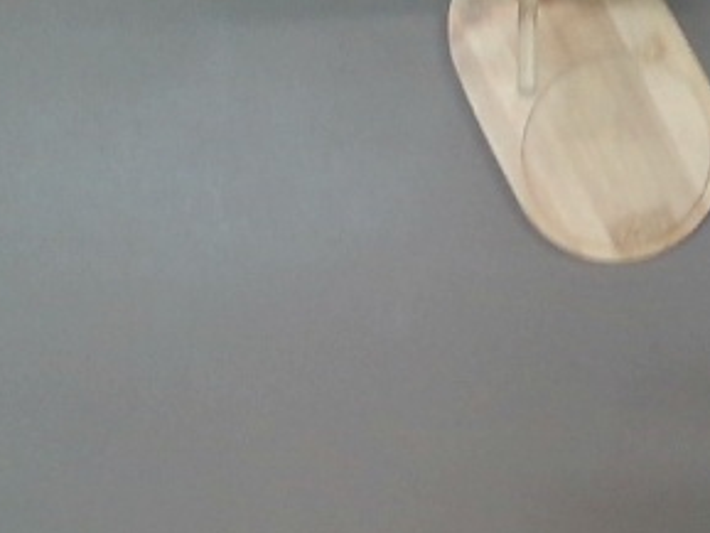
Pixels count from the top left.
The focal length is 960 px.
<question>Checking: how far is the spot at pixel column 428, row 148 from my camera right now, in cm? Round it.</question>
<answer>Around 63 cm.</answer>
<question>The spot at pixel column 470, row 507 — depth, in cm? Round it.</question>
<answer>Around 62 cm.</answer>
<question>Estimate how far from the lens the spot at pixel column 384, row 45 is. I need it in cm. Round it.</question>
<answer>Around 63 cm.</answer>
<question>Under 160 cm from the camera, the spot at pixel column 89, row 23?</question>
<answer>Yes.</answer>
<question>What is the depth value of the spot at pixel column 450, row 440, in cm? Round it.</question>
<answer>Around 63 cm.</answer>
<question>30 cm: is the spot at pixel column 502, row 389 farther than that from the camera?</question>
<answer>Yes.</answer>
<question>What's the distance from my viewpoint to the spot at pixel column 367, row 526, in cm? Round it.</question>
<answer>Around 63 cm.</answer>
